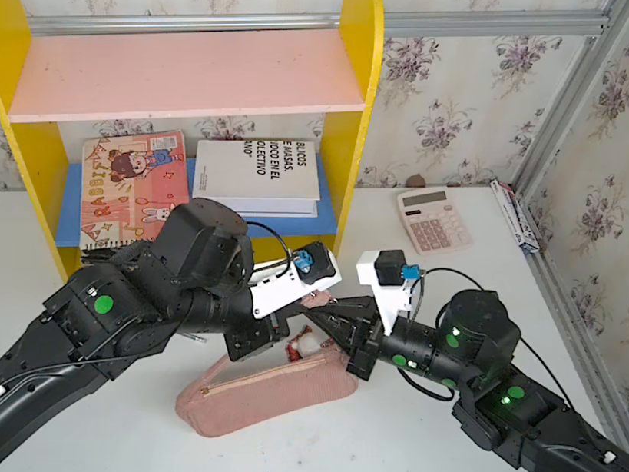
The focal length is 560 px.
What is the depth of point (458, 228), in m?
1.146
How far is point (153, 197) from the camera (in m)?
1.014
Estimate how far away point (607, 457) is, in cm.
50.2
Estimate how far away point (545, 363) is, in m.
0.601
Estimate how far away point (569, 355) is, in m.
0.984
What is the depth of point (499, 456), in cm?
57.7
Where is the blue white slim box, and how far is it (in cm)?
(514, 209), 120.0 cm
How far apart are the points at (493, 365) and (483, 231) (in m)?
0.660
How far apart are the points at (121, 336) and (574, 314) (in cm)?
100.4
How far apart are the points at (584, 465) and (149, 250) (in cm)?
43.3
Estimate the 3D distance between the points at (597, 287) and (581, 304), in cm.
5.7
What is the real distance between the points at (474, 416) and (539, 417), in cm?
5.9
